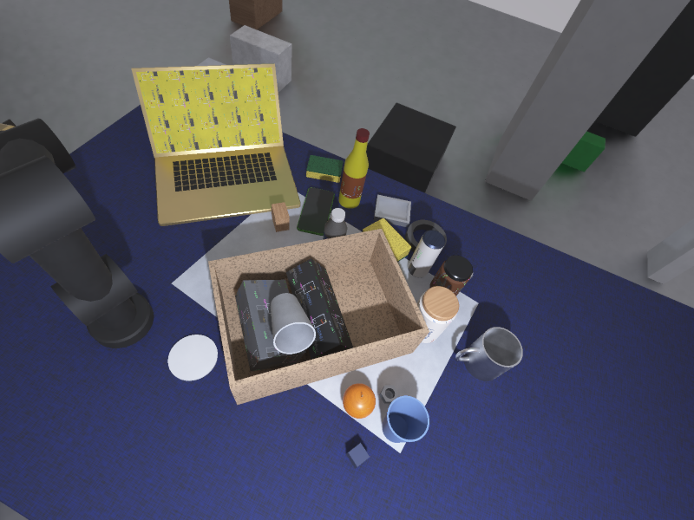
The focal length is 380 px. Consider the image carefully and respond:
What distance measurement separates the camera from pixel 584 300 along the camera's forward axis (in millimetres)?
988

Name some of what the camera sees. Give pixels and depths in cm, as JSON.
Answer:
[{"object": "coaster", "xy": [193, 357], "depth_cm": 77.1}, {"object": "nut", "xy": [392, 391], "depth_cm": 78.3}, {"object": "cup", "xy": [405, 420], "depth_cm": 75.7}, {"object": "sponge", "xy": [324, 168], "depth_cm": 108.1}]

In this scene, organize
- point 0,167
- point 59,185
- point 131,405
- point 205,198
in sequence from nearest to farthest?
point 59,185 < point 0,167 < point 131,405 < point 205,198

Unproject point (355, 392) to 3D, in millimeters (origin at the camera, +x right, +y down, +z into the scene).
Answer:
(16, 251, 723)

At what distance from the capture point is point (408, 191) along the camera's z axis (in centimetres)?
111.8

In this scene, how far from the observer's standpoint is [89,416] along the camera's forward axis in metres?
0.692

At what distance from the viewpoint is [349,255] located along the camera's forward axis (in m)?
0.904

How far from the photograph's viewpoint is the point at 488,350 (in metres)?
0.868

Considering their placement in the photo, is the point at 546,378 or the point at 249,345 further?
the point at 546,378

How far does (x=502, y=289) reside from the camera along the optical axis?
97.1 centimetres

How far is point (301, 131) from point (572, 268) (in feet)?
6.726

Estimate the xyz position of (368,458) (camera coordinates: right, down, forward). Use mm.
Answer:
(40, 374, 716)

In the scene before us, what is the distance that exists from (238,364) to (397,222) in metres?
0.541

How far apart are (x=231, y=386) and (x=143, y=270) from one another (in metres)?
0.397

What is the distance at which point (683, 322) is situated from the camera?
0.991 metres

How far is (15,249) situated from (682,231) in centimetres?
291.1

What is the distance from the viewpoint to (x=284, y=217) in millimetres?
937

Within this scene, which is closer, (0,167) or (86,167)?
(0,167)
